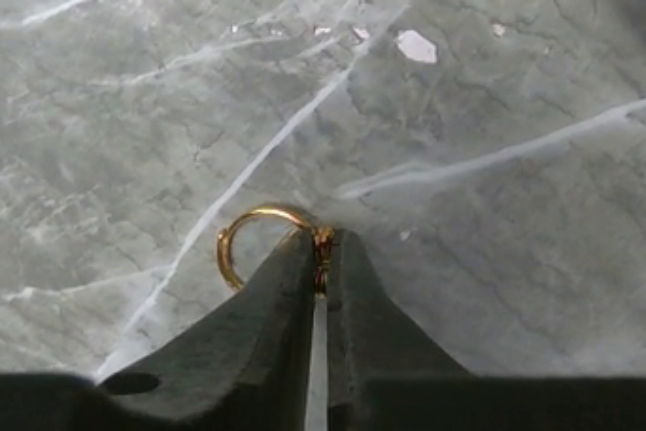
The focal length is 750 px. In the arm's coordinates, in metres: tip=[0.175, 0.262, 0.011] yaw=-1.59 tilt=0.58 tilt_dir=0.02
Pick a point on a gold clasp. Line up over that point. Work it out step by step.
Gold clasp: at (280, 212)
Going straight down, the gripper lands at: (320, 244)
Offset right in the picture: about -0.008 m
Offset up in the picture: about 0.008 m
Picture right, in the arm's axes = (cos(yaw), sin(yaw)) = (cos(-1.59), sin(-1.59)) = (-0.019, -1.000)
Picture up, in the arm's axes = (-sin(yaw), cos(yaw)) = (1.000, -0.019)
Move = offset right * picture right + offset up * picture up = -0.008 * (-0.019, -1.000) + 0.008 * (1.000, -0.019) = (0.008, 0.008) m
Goal = tip + move = (0.175, 0.262) + (0.008, 0.008) = (0.183, 0.270) m
Length of the move = sqrt(0.008^2 + 0.008^2) = 0.011 m
Lined up to begin with (within 0.02 m)? 0.011 < 0.02, so yes
